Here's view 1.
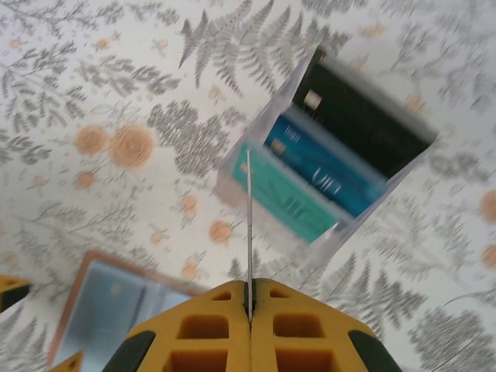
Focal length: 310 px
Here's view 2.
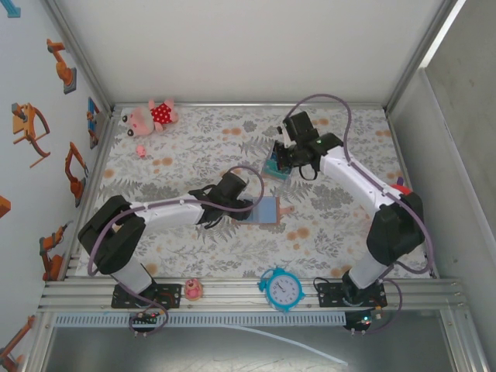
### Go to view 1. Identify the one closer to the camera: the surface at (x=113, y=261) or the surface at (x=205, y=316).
the surface at (x=205, y=316)

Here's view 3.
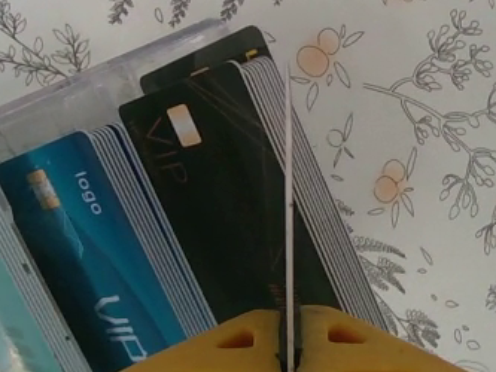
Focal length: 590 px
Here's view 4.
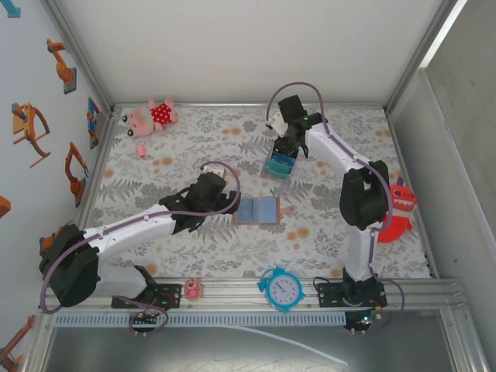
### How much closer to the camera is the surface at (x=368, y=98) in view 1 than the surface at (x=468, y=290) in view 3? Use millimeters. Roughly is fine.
56 millimetres

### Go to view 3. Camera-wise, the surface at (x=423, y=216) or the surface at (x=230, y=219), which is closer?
the surface at (x=230, y=219)

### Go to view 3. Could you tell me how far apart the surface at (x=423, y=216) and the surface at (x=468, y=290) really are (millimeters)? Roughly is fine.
39 millimetres

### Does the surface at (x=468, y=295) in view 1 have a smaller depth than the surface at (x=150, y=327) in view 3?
no

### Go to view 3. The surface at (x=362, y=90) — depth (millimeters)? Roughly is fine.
221 millimetres

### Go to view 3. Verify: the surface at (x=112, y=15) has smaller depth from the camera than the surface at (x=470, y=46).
yes

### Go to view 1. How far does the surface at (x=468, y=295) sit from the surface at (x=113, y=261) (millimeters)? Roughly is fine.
295 millimetres

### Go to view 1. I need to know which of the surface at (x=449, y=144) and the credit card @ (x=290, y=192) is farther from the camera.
the surface at (x=449, y=144)

